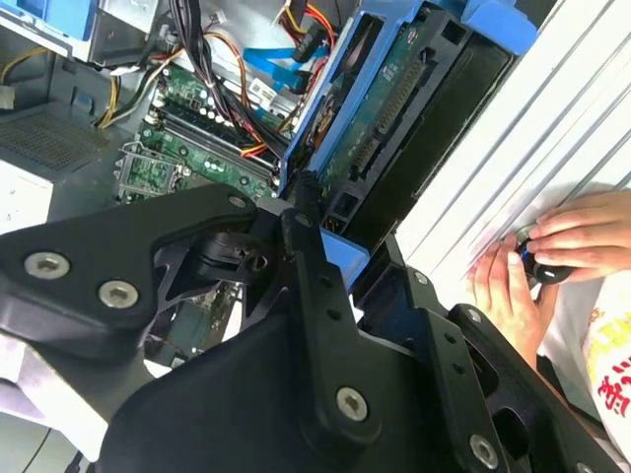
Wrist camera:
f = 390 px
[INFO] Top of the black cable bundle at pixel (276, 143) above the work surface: 88 mm
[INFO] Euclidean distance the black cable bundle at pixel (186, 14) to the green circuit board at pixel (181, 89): 134 mm
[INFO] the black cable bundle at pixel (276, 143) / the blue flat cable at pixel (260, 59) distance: 113 mm
